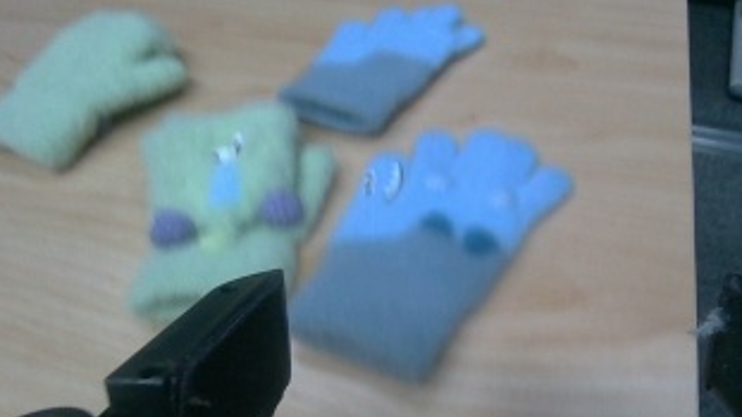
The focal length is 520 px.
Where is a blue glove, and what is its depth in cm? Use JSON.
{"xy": [447, 208], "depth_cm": 21.3}
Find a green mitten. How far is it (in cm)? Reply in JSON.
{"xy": [237, 182], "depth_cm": 21.1}
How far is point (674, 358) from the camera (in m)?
0.183
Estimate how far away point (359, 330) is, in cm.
17.4
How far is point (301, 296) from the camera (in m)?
0.184
